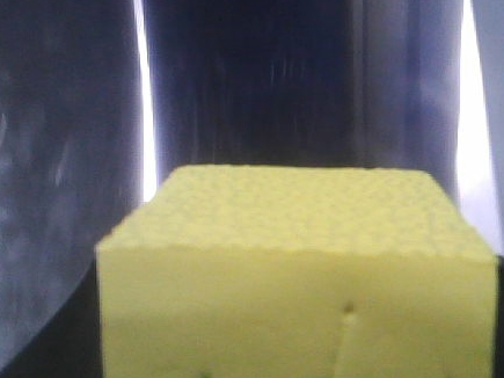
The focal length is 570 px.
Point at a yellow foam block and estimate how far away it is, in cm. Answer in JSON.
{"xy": [283, 302], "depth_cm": 7.5}
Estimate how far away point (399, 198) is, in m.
0.10
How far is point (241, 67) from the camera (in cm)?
28.3
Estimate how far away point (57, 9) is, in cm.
29.6
